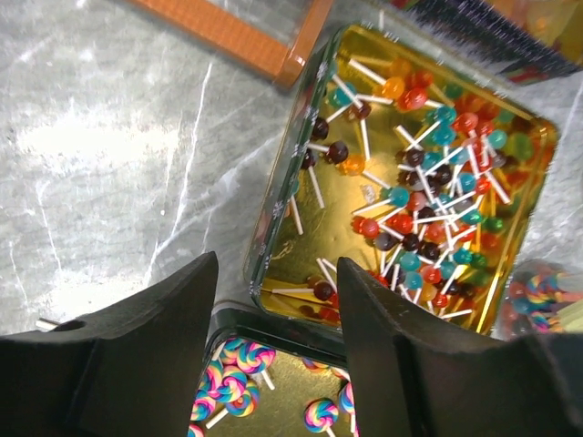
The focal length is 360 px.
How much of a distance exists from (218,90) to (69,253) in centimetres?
13.7

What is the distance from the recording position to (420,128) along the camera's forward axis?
26.3 centimetres

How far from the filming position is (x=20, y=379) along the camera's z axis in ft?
0.152

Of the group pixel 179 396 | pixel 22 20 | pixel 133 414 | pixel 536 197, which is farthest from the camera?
pixel 536 197

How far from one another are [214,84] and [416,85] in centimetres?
13.9

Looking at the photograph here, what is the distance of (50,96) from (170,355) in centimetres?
18.8

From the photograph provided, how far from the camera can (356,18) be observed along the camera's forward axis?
0.244m

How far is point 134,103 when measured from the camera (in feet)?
0.708

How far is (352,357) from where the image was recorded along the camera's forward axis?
0.110 meters

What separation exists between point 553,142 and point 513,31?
0.077 meters

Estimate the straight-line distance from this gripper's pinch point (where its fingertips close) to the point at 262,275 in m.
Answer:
0.048

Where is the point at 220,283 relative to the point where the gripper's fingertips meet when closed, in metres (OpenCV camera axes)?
(-0.042, 0.025, 0.095)

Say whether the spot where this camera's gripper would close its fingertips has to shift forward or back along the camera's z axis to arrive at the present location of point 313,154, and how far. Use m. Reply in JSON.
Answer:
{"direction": "forward", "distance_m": 0.083}

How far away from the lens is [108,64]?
8.25 inches

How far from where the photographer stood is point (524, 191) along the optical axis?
0.254 m

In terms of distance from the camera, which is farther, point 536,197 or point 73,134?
point 536,197

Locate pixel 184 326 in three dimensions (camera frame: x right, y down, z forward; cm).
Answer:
(-3.1, 3.1, 10.3)

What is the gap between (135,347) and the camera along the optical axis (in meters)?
0.072

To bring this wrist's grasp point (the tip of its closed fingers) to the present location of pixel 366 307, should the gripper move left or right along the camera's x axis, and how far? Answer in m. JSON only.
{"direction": "right", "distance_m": 0.026}

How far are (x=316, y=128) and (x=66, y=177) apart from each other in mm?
156

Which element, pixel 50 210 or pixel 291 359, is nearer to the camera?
pixel 50 210

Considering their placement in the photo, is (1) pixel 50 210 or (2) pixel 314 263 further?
(2) pixel 314 263

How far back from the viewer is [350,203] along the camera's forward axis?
0.256m

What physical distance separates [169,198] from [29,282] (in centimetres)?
9.7

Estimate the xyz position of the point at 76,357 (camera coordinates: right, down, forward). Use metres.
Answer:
(-0.032, 0.020, 0.052)

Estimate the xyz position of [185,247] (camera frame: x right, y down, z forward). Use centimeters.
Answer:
(-6.9, 1.7, 23.5)

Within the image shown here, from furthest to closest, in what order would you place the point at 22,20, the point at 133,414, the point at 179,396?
1. the point at 22,20
2. the point at 179,396
3. the point at 133,414
